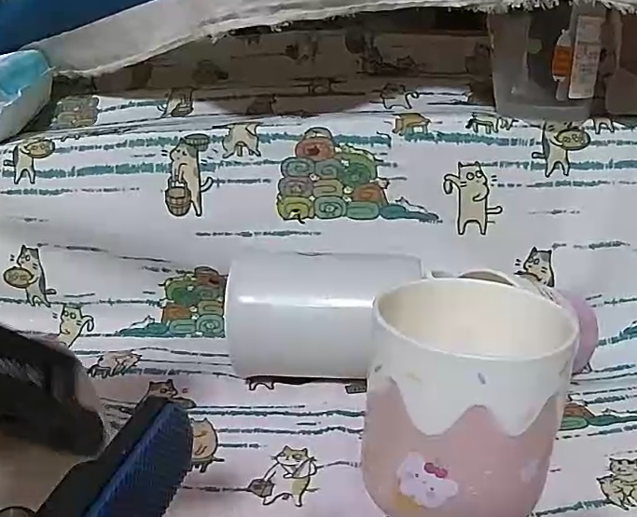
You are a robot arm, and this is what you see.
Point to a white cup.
(321, 319)
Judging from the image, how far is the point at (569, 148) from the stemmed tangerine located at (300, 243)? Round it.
Can't see any stemmed tangerine.
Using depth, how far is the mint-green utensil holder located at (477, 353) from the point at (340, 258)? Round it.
Not in this picture.
